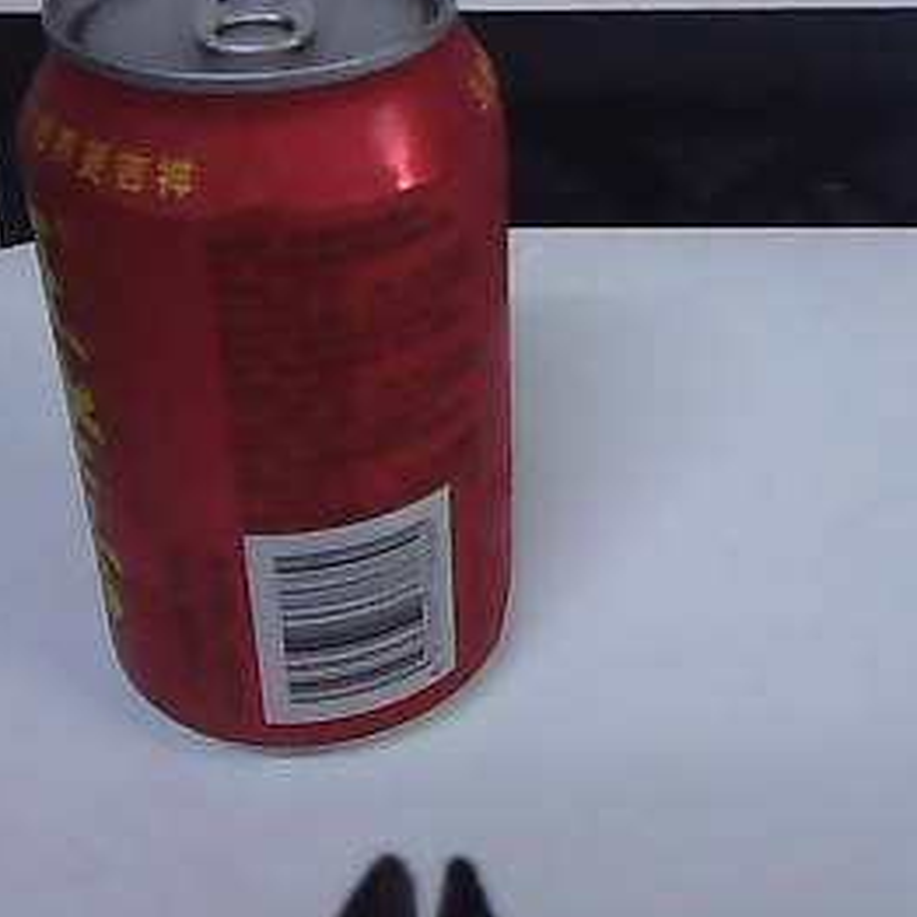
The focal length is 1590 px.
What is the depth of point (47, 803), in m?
0.244
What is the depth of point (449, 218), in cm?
20.8
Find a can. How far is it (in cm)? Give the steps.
Location: (271, 341)
Opposite edges: (55, 342), (510, 329)
Size in pixels = √((510 − 55)² + (342 − 329)²) = 455 px
Real size ≈ 6.3 cm
Distance from the camera = focal length × real size ÷ size in pixels = 1590 × 6.3 ÷ 455 = 22.0 cm
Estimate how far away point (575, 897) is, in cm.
23.2
